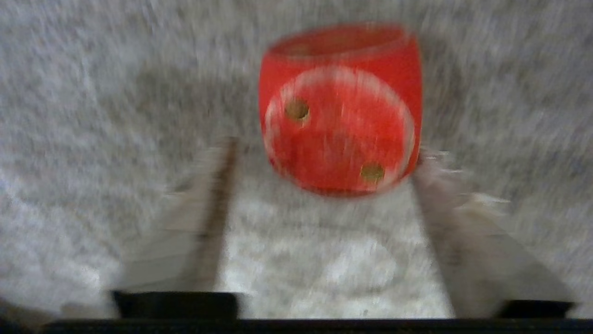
The depth of the red die at x=341, y=108 is 82 millimetres.
Of the point at x=14, y=271 and the point at x=181, y=56, the one nearer the lens is the point at x=181, y=56.
In this image, the depth of the point at x=44, y=201 is roughly 211 millimetres.
Between the point at x=110, y=125 and the point at x=226, y=69, the one lying at greater depth is the point at x=110, y=125.
The point at x=272, y=238 sits 189 millimetres from the camera.
From the viewpoint of this photo, the point at x=41, y=153 is 186 millimetres away.
